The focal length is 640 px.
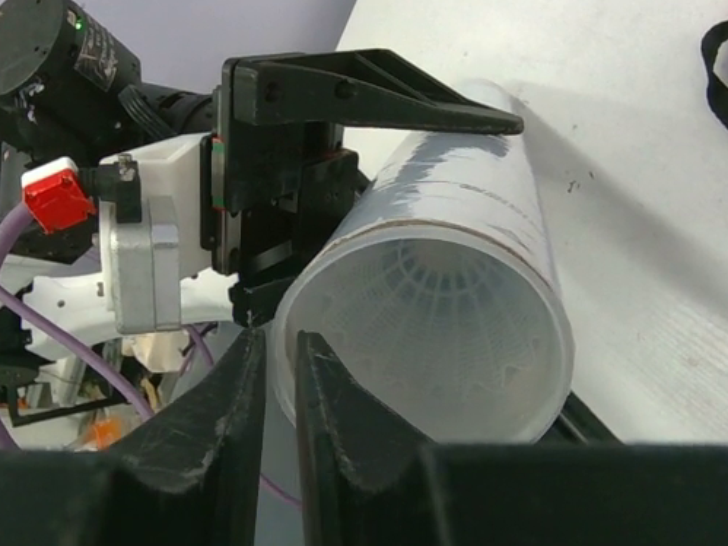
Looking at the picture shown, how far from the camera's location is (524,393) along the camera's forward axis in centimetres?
16.1

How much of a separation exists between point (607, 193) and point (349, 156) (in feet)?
0.673

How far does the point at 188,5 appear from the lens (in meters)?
0.644

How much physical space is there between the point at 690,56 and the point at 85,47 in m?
0.349

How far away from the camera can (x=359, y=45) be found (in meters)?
0.676

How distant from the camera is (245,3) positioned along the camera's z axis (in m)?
0.670

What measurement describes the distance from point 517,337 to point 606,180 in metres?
0.308

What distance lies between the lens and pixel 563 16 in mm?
476

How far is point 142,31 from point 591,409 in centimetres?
55.2

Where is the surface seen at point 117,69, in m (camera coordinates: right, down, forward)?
(-0.113, -0.093, 0.277)

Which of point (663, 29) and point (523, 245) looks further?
point (663, 29)

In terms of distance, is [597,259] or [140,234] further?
[597,259]

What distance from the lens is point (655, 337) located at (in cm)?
40.2

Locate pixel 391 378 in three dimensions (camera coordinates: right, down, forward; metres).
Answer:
(0.007, 0.029, 0.178)

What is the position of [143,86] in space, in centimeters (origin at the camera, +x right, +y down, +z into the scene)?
(-11.5, -9.7, 31.7)

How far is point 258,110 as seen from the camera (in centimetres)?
23.4

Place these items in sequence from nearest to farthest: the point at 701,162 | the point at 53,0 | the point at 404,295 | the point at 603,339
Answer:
1. the point at 404,295
2. the point at 53,0
3. the point at 701,162
4. the point at 603,339

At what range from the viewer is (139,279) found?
0.213 meters

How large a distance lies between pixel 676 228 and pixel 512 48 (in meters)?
0.201

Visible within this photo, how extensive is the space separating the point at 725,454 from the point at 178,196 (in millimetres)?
236

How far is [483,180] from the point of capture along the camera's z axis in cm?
20.1

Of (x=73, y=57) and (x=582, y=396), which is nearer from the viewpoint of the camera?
(x=73, y=57)

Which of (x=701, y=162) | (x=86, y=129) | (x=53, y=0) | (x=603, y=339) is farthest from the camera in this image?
(x=603, y=339)
